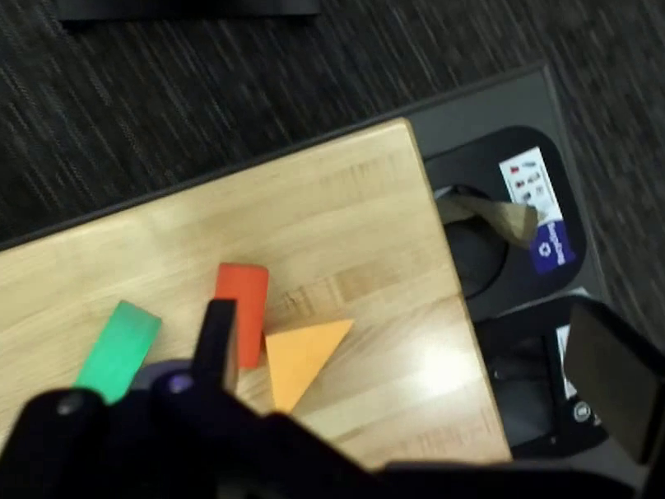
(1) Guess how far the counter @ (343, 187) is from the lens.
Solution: 51.1cm
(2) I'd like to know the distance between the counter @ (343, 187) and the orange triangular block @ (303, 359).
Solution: 14.8cm
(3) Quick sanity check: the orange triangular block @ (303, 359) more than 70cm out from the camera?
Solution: No
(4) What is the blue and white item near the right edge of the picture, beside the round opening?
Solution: A recycling label
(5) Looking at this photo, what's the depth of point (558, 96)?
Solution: 165.4cm
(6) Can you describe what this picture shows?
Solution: A robot gripper is over a light wooden tabletop with a few colored blocks on it, next to a dark bin unit on a dark carpet.
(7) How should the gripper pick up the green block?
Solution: Close the fingers on its two long, parallel sides and lift it straight up.
